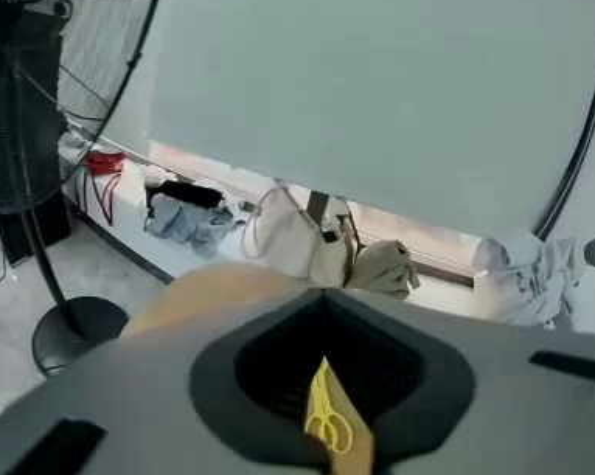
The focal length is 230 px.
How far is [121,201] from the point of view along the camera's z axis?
36.13 inches

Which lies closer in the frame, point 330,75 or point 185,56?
point 330,75

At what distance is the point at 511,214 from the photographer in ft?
2.272

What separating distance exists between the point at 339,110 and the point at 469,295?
92.2 centimetres

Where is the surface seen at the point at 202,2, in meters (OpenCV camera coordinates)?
(-0.397, -0.862, 0.578)

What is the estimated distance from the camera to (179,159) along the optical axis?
112.6 centimetres

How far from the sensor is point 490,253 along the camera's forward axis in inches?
25.28

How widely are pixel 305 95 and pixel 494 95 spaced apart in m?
0.641

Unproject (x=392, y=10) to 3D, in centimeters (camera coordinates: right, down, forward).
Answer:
(28.5, -67.8, 45.8)

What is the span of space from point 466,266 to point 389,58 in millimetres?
924

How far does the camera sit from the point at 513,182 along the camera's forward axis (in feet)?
2.067

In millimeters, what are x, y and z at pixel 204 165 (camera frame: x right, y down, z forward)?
(-488, -354, 1133)

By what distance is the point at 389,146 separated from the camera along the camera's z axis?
69.1 cm

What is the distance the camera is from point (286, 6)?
53.2 cm

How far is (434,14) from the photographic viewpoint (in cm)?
42.8

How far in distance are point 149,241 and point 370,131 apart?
1.024m

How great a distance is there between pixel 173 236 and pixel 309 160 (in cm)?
55.8

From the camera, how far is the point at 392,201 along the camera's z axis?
79.1 cm

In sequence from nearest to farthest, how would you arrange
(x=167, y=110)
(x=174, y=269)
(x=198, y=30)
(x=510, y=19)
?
(x=510, y=19) < (x=198, y=30) < (x=167, y=110) < (x=174, y=269)

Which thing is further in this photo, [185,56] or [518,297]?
[185,56]

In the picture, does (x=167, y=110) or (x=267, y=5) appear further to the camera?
(x=167, y=110)

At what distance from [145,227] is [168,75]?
62.7cm

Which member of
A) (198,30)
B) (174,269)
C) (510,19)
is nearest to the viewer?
(510,19)
